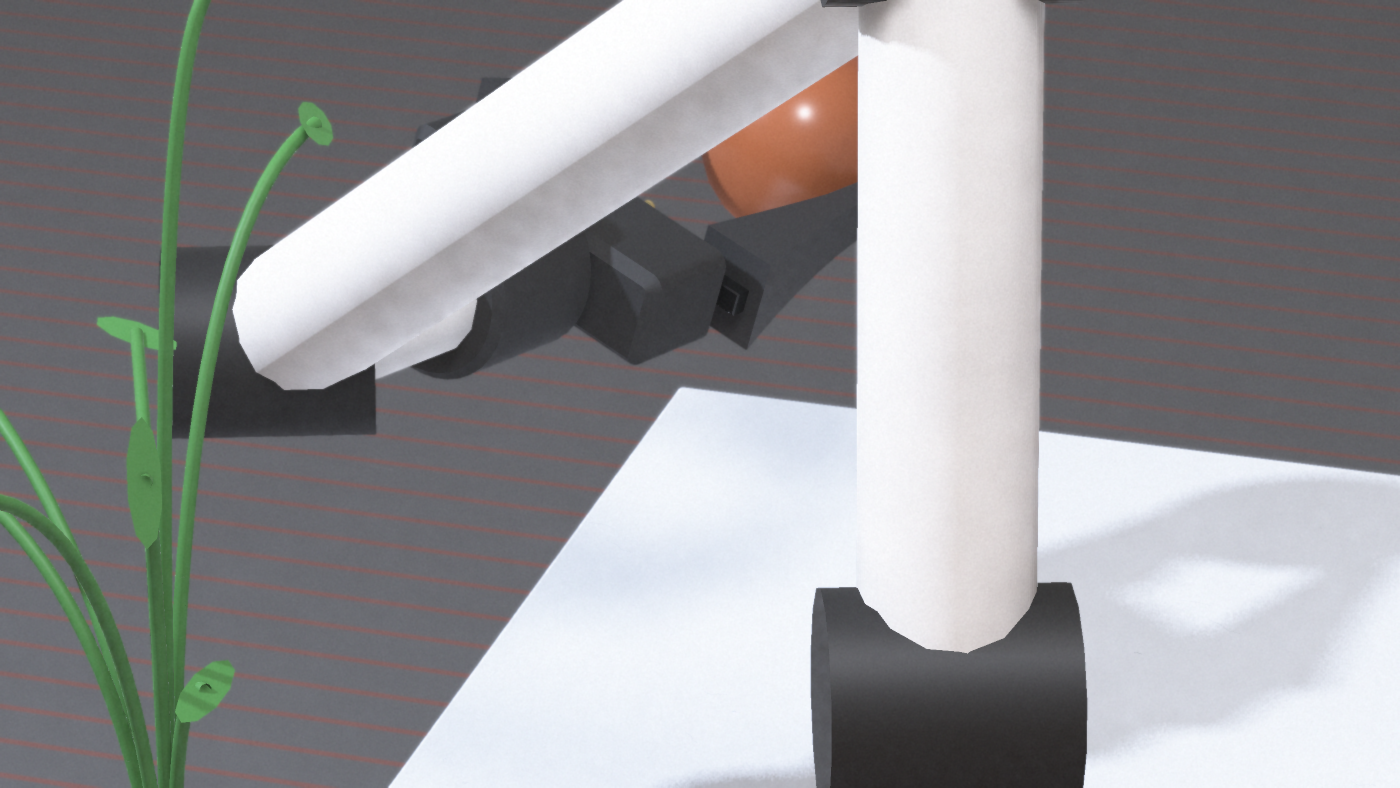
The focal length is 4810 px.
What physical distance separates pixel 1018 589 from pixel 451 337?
13.57 inches

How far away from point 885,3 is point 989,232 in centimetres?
6.2

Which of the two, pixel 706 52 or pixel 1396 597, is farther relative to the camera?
pixel 1396 597

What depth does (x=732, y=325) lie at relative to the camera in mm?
1580

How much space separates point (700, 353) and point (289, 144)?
2.39 metres

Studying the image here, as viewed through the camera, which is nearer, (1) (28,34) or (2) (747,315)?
(2) (747,315)

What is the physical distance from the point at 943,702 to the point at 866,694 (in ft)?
0.06

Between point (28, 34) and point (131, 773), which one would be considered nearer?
point (131, 773)

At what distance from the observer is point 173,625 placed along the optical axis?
127.7cm

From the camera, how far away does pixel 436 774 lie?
5.240ft

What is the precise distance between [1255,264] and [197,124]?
3.037 ft

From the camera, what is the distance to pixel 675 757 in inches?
63.36

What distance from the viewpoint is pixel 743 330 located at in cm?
157.7

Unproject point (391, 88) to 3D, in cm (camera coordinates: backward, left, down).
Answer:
(-420.6, 27.0, -26.7)

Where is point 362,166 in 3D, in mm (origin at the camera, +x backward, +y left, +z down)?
(-4034, 283, -191)

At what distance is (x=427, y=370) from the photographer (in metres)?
1.54

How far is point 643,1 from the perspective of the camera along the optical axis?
50.04 inches

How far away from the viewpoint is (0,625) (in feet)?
10.65

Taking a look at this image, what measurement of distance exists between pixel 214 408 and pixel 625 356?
0.505 ft

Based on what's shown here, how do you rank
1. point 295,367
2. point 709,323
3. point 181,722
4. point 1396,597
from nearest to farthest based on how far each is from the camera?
point 181,722 < point 295,367 < point 709,323 < point 1396,597

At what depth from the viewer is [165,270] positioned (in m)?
1.23

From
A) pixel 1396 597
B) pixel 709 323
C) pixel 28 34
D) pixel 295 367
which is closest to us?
pixel 295 367

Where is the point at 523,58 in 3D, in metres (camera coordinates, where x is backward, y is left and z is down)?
(-4.279, 0.157, -0.299)
